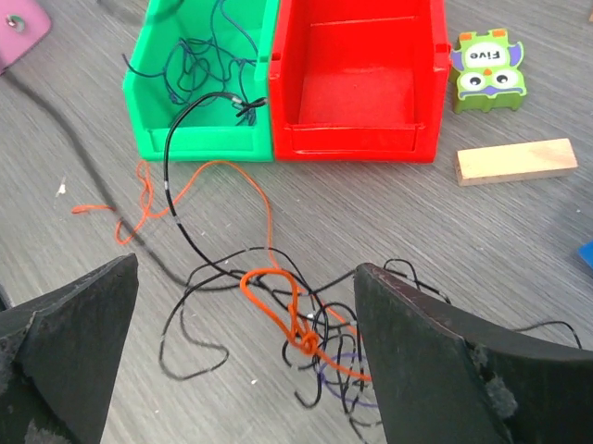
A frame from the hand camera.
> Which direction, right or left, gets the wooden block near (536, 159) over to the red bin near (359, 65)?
left
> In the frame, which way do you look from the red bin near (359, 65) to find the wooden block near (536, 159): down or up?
down
